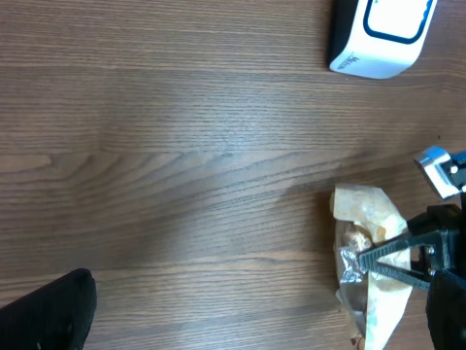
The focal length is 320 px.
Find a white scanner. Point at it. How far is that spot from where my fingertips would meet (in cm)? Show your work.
Where the fingertips would meet: at (253, 287), depth ≈ 9.5 cm
White scanner: at (379, 25), depth ≈ 32.4 cm
Ahead = object depth − fingertip depth = 32.4 − 9.5 = 22.9 cm
Right of the fingertips ≈ 12.7 cm
Down from the fingertips ≈ -18.9 cm
Distance = √(ahead² + right² + down²) = √(22.9² + 12.7² + (-18.9)²) = 32.3 cm
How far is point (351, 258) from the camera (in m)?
0.296
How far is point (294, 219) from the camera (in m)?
0.386
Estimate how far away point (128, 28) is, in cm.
33.0
